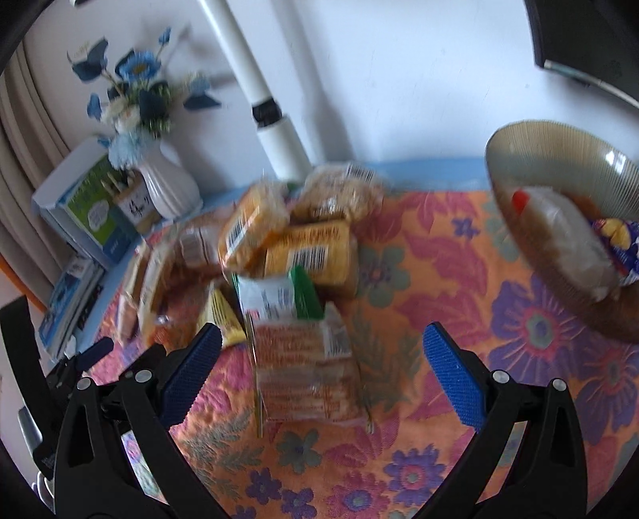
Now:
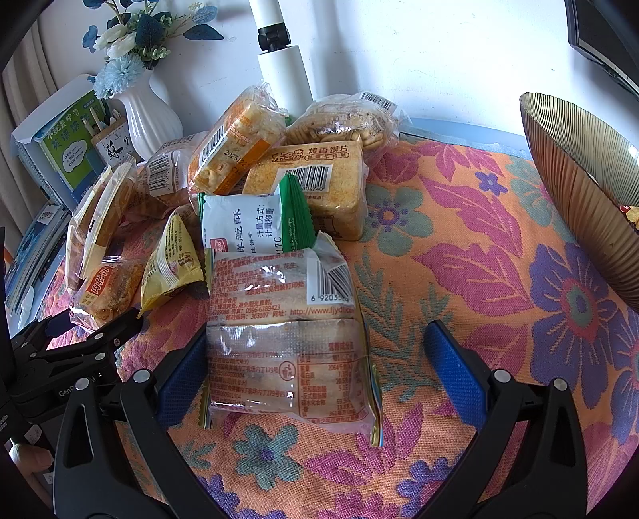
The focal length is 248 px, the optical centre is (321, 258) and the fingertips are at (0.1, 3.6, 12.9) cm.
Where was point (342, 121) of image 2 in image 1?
[333, 200]
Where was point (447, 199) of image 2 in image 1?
[425, 252]
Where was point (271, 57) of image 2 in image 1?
[267, 133]
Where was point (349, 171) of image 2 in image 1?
[340, 251]
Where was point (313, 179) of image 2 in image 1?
[315, 259]
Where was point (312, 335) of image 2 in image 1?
[329, 374]
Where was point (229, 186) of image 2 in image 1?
[253, 263]
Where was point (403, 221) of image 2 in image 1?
[387, 277]
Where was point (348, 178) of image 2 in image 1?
[339, 257]
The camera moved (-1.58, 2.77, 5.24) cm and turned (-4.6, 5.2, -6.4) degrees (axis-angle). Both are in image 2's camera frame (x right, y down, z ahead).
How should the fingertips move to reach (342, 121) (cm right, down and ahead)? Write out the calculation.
In image 1: (333, 200)
Lens distortion: too large to triangulate
Depth by eye ≈ 15.0 cm
Right of the camera ≈ 1.4 cm
Down from the camera ≈ -9.4 cm
From the fingertips = (right, down, depth) - fingertips = (1.4, -9.4, 15.0) - (0.1, 3.6, 12.9) = (1.3, -13.0, 2.1) cm
Between the fingers? no
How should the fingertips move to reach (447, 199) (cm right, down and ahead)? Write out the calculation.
In image 1: (425, 252)
Lens distortion: too large to triangulate
Depth by eye ≈ 14.9 cm
Right of the camera ≈ 8.6 cm
Down from the camera ≈ -4.0 cm
From the fingertips = (right, down, depth) - fingertips = (8.6, -4.0, 14.9) - (0.1, 3.6, 12.9) = (8.5, -7.6, 2.0) cm
Between the fingers? no
